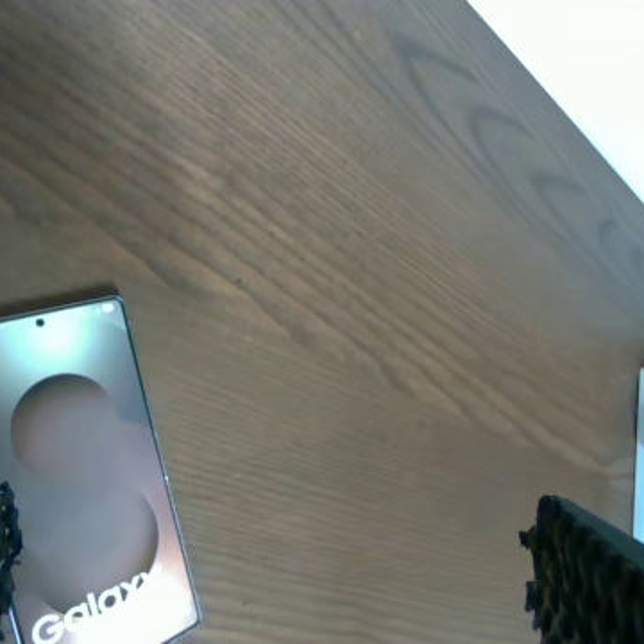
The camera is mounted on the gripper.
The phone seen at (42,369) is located 7.2 inches from the end effector's fingertips.
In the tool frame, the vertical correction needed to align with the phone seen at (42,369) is 2.1 inches down.
